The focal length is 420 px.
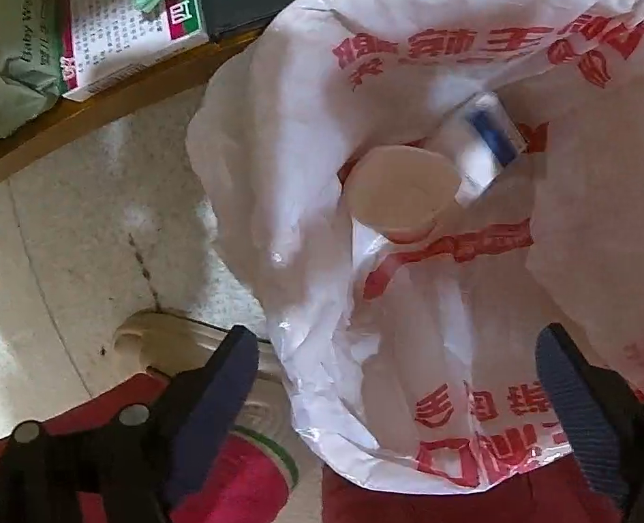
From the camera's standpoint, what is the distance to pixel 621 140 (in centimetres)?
19.4

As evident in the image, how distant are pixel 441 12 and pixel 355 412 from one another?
18.6 centimetres

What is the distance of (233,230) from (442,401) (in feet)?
0.477

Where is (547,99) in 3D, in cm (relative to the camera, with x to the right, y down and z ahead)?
(16.2, -11.7, 25.5)

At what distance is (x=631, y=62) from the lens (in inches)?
6.19

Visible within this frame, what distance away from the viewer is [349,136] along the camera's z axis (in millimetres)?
253

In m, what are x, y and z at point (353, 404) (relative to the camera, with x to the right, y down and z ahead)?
(0.014, 0.071, 0.199)

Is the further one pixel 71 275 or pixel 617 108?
pixel 71 275

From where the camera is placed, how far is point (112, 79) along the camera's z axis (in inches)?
7.06

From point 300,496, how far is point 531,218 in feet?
1.372

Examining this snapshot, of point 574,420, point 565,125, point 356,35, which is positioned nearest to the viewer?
point 574,420

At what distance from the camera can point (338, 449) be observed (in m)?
0.175

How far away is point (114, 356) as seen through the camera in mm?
391

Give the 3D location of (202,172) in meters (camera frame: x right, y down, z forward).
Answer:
(-0.043, -0.030, 0.143)

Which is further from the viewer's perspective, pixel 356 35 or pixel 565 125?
pixel 565 125

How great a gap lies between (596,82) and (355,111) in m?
0.153

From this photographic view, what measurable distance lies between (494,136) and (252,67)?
0.241m

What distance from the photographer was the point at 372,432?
193 millimetres

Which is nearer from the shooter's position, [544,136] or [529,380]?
[529,380]

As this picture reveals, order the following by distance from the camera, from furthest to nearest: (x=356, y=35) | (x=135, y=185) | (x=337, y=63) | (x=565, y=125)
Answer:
(x=135, y=185) → (x=565, y=125) → (x=337, y=63) → (x=356, y=35)

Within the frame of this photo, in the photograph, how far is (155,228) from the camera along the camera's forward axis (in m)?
0.387

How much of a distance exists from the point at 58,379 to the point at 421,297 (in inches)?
17.97

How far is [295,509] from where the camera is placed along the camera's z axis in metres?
0.474
